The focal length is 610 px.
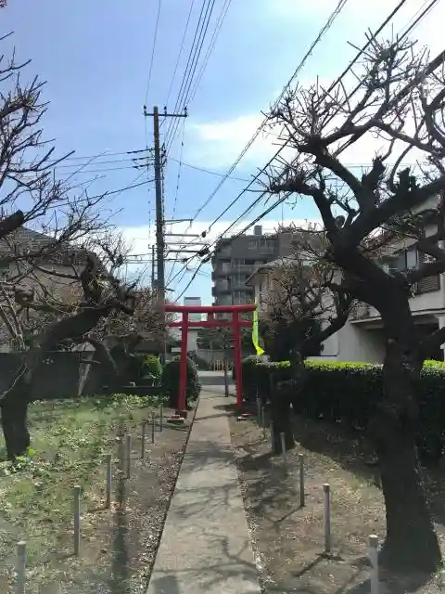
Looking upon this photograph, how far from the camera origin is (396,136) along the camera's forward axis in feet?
22.1

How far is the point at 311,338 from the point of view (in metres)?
14.9

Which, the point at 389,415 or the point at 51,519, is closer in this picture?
the point at 389,415

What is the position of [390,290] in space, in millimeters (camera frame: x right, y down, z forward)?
(1701, -61, 6129)

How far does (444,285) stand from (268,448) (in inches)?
427

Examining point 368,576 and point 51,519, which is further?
point 51,519

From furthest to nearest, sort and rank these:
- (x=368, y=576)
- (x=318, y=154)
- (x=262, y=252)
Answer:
(x=262, y=252) → (x=318, y=154) → (x=368, y=576)

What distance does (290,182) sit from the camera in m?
7.27

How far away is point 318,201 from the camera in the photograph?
6809 millimetres

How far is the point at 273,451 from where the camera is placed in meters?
12.3

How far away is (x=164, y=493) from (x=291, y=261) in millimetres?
12001

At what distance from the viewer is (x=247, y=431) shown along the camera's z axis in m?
16.6

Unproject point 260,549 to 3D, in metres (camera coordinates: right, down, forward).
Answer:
(0.39, 2.63, 6.30)

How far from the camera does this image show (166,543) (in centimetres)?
643

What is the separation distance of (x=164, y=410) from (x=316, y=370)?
6.94m

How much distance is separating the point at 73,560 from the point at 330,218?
4333 millimetres

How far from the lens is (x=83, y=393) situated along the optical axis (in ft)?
82.7

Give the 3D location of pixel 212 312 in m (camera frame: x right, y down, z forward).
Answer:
(-0.36, 0.57, 22.53)

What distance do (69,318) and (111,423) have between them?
5467 millimetres

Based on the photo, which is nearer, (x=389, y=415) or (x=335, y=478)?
(x=389, y=415)

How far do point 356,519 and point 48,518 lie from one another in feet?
11.9

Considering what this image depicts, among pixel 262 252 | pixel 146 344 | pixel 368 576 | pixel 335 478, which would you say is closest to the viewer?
pixel 368 576

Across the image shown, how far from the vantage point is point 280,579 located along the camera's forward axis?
5410mm
